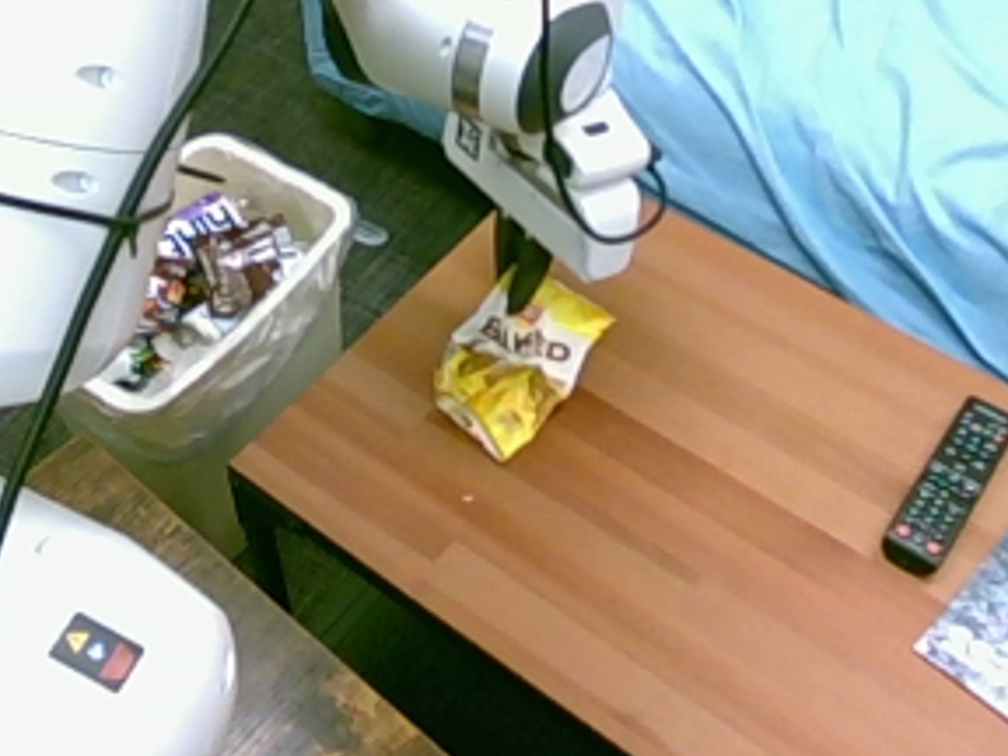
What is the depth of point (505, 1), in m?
0.856
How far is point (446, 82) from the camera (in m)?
0.870
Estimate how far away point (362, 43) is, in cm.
87.8
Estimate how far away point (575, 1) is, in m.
0.867
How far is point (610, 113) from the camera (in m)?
0.976
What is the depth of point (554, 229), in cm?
100.5
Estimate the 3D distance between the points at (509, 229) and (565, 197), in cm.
9.7
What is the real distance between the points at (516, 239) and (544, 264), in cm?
3.0
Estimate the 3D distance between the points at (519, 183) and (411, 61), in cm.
19.2
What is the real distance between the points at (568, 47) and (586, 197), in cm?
14.0
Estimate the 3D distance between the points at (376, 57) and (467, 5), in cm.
7.0
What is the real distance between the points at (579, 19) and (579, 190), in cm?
14.3
